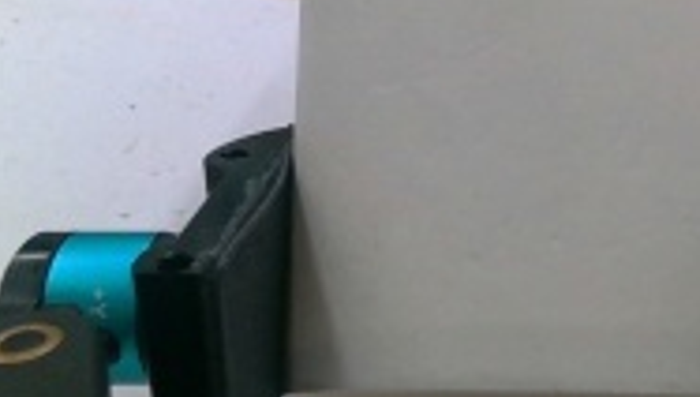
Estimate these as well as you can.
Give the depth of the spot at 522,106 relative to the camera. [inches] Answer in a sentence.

Seen from the camera, the spot at 522,106 lies at a depth of 3.3 inches.

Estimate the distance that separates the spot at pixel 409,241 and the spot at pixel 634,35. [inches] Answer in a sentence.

The spot at pixel 409,241 and the spot at pixel 634,35 are 1.3 inches apart.

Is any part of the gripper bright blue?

Yes, there is a bright teal-blue cylindrical part on the left.

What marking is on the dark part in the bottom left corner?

A gold or tan ring

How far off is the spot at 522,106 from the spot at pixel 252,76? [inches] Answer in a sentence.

The vector from the spot at pixel 252,76 to the spot at 522,106 has a length of 13.3 inches.

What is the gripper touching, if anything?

The black gripper finger appears to be against a large, plain grey surface.

